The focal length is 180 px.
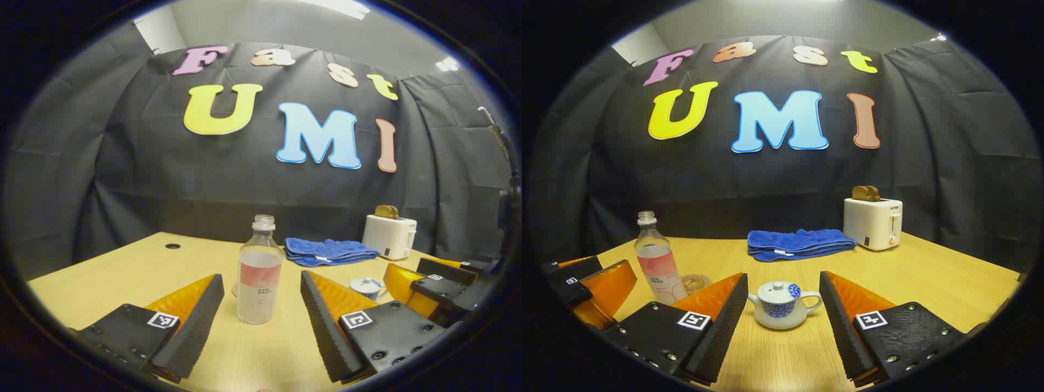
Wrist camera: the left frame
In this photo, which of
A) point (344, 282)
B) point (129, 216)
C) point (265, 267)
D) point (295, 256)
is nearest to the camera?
point (265, 267)

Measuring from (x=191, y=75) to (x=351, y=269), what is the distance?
1.261 metres

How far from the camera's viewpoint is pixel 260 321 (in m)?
0.209

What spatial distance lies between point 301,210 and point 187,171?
1.631 ft

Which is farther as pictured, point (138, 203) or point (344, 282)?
point (138, 203)

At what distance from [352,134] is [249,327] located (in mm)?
873

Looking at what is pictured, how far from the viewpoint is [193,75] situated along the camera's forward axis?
698mm

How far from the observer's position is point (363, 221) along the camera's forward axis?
681 mm

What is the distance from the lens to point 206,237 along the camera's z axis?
66.5 centimetres

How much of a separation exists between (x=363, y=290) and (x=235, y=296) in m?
0.247

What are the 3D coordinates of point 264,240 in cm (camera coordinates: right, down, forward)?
(0.5, 6.5, 21.8)

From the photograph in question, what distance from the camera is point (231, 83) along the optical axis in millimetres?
698

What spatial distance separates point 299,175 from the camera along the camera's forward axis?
2.228 ft

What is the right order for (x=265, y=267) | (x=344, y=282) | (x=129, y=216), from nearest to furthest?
(x=265, y=267), (x=344, y=282), (x=129, y=216)

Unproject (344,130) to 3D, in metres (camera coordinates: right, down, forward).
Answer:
(0.390, -0.347, 0.688)

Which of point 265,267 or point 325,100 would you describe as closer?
point 265,267

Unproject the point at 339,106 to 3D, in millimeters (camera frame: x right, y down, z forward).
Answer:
(392, -508, 696)

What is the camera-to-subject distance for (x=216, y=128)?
67.7 cm

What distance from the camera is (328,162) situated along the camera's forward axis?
26.95 inches

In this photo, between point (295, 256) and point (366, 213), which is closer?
point (295, 256)

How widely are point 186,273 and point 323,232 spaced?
543mm

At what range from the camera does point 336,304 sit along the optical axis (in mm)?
86

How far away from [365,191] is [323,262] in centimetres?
43.2
